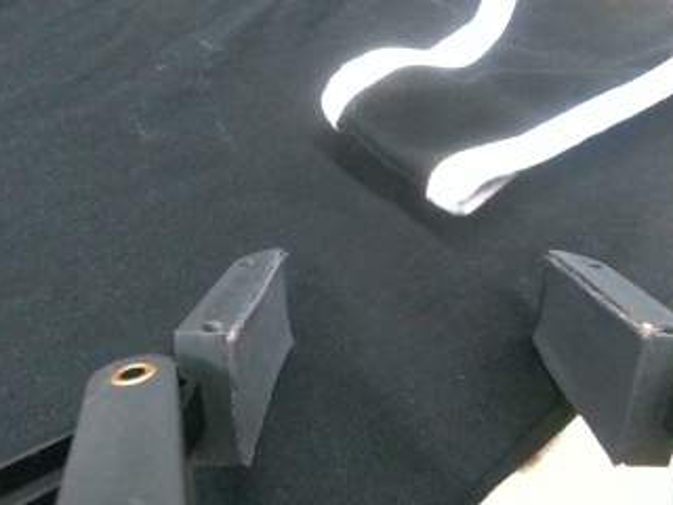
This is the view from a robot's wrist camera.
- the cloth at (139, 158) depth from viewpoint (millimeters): 176
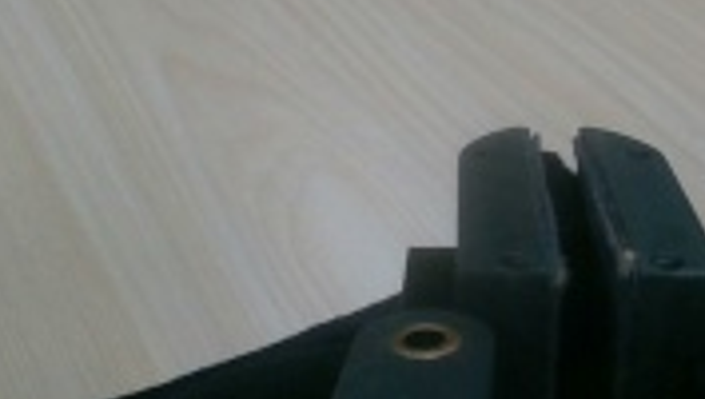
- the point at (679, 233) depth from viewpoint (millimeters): 79
